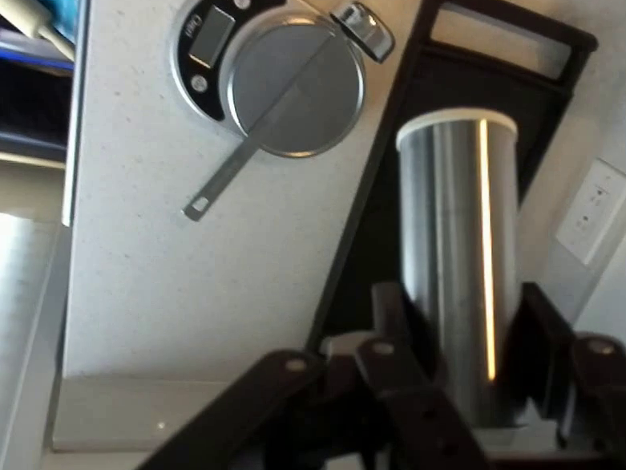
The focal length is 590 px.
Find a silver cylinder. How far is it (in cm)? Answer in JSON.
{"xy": [460, 249], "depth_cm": 15.4}
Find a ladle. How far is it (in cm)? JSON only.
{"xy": [236, 164], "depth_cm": 62.1}
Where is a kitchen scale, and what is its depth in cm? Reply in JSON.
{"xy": [268, 71], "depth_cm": 58.5}
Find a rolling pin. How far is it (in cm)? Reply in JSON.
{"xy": [3, 3], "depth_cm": 101.5}
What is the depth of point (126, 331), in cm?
74.1
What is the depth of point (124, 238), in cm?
67.4
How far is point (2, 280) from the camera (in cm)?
102.2
